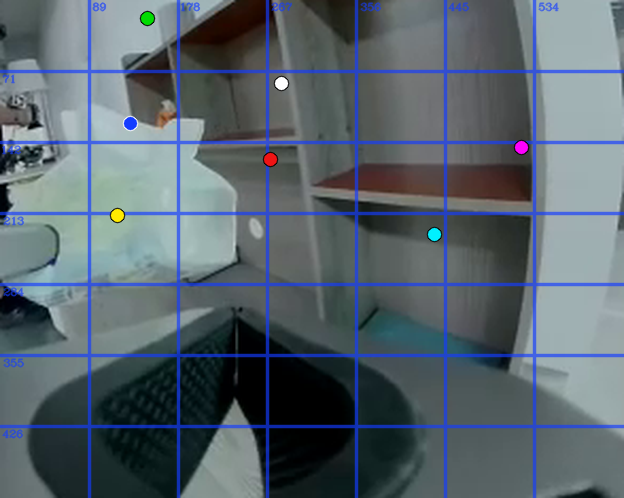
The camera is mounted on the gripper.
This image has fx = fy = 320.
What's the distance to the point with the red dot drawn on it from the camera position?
roughly 612 mm
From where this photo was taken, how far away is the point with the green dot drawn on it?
roughly 710 mm
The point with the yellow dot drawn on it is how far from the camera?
roughly 165 mm
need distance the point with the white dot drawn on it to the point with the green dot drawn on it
roughly 623 mm
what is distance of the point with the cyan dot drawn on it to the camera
roughly 464 mm
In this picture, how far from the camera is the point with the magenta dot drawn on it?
roughly 335 mm
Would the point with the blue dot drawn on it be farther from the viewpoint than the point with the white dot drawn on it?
no
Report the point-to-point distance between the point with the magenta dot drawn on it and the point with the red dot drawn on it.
roughly 431 mm
